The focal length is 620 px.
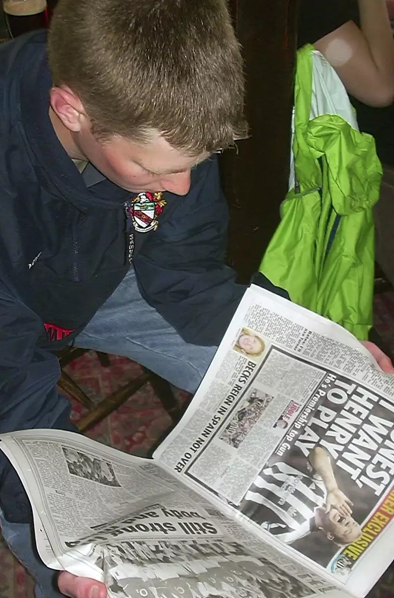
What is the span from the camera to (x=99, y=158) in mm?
625

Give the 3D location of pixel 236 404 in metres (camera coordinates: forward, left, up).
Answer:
(0.74, -0.05, -0.13)

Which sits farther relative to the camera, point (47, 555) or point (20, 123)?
point (20, 123)

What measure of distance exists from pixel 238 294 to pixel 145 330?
15 centimetres

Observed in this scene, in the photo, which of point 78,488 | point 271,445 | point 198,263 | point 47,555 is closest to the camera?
point 47,555

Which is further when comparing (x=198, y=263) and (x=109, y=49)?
(x=198, y=263)

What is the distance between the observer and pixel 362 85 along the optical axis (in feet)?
3.25

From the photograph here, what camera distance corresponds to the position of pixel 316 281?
0.98 m

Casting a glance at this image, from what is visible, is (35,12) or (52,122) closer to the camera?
(52,122)

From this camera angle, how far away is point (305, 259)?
949mm

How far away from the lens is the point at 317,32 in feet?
3.03

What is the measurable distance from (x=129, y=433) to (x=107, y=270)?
544mm

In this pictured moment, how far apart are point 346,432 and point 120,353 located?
37 cm

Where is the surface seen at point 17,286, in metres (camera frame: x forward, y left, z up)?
(0.70, 0.20, 0.01)

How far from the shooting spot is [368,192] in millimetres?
905

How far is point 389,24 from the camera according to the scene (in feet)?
3.20

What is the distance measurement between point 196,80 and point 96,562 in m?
0.41

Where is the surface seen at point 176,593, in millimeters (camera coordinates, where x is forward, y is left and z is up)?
(519, 17, -251)

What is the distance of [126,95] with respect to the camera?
0.53 meters

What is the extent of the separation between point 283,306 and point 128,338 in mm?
261

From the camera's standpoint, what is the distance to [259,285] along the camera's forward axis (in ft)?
2.70

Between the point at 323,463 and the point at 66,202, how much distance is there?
40 cm

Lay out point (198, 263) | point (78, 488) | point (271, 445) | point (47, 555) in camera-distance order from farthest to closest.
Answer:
point (198, 263)
point (271, 445)
point (78, 488)
point (47, 555)
